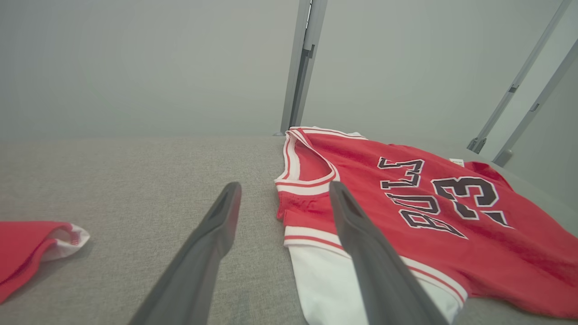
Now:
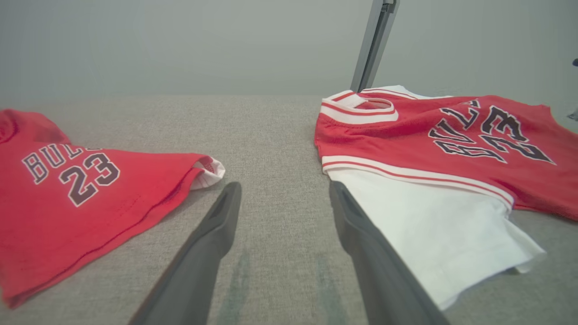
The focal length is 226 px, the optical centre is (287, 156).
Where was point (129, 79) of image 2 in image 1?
[37, 118]
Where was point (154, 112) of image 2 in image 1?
[41, 164]
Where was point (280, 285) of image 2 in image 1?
out of view
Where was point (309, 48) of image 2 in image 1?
[236, 87]
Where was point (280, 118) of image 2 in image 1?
[180, 166]
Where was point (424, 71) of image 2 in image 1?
[346, 107]
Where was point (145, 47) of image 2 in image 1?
[56, 85]
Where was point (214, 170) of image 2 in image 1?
[75, 238]
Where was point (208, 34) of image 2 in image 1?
[127, 73]
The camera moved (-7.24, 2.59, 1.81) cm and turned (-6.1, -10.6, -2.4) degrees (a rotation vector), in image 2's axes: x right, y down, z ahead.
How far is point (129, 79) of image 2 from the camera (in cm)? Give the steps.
In image 1: (37, 118)
Lens distortion: too large to triangulate
Depth by eye: about 53.0 cm
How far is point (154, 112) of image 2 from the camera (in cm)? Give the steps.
In image 1: (41, 164)
Lens distortion: too large to triangulate
Depth by eye: about 29.2 cm
